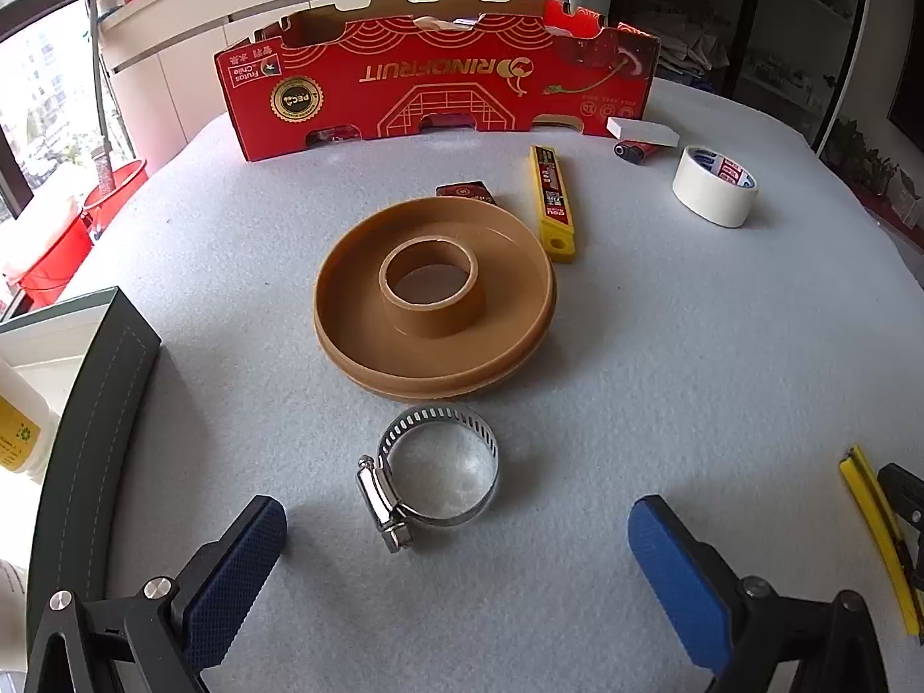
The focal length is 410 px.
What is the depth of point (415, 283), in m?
0.148
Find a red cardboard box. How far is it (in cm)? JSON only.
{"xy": [390, 65], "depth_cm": 18.9}
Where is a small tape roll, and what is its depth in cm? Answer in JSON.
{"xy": [717, 188], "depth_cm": 17.4}
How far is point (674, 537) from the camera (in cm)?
8.2
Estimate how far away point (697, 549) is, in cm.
7.7
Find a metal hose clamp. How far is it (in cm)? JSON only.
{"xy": [390, 513], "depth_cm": 10.2}
